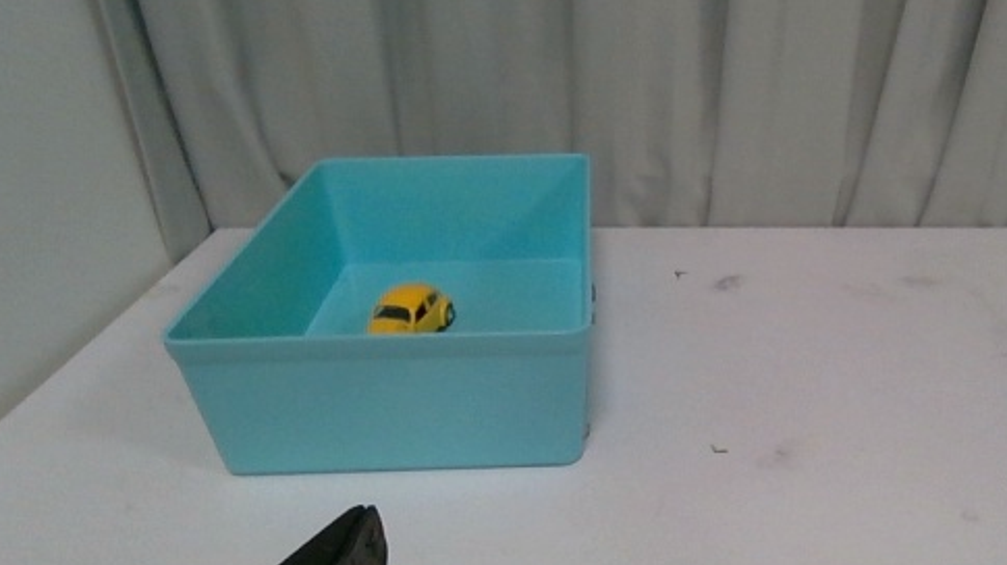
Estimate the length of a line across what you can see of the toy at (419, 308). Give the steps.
True span ≈ 5.7 cm
Opposite edges: (374, 308), (453, 308)
Span in pixels = 453 − 374 = 79 px
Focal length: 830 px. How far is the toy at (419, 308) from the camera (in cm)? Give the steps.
Depth = focal length × true span ÷ span in pixels = 830 × 5.7 ÷ 79 = 59.9 cm
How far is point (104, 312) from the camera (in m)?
0.653
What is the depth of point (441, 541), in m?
0.447
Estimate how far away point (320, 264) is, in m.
0.679
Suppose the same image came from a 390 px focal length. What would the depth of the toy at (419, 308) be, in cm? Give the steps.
Depth = focal length × true span ÷ span in pixels = 390 × 5.7 ÷ 79 = 28.1 cm
